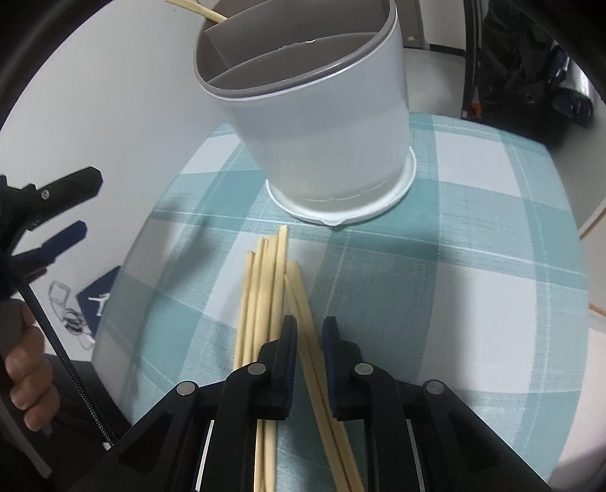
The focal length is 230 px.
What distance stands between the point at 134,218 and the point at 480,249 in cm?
108.9

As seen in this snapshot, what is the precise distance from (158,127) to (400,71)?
3.491ft

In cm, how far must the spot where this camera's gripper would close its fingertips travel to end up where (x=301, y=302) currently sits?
1.6

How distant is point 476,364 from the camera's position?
0.311 feet

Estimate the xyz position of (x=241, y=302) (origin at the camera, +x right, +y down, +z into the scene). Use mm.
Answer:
(-44, 26, 147)

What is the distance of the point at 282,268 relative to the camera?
5.96 inches

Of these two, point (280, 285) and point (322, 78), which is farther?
point (280, 285)

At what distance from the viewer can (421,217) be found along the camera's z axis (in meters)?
0.143

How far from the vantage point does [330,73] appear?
6.4 cm

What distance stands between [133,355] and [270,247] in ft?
0.541

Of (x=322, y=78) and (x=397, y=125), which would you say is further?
(x=397, y=125)

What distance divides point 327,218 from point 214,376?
12.7cm

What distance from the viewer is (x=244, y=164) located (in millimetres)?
223

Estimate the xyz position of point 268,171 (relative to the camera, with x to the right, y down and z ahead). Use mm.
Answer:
(-25, -54, 131)

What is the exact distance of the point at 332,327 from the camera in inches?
4.33

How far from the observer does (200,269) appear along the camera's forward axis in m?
0.175

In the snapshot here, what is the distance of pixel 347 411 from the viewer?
2.55 inches

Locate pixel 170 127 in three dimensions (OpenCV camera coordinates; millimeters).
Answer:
(-616, -600, 771)

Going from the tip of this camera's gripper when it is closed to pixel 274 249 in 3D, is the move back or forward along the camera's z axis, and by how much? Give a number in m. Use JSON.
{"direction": "forward", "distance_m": 0.031}

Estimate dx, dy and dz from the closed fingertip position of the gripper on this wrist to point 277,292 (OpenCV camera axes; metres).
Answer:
(-0.021, -0.018, 0.014)

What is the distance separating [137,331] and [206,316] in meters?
0.090

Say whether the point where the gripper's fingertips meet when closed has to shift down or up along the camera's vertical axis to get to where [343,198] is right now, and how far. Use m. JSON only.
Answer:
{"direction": "up", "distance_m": 0.074}

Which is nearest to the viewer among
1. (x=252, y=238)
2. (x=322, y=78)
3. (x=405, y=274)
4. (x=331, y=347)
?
(x=322, y=78)

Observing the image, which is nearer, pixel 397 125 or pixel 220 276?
pixel 397 125

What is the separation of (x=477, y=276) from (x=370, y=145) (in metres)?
0.098

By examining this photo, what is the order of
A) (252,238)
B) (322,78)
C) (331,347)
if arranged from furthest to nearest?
(252,238), (331,347), (322,78)

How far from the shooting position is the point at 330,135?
0.092 m
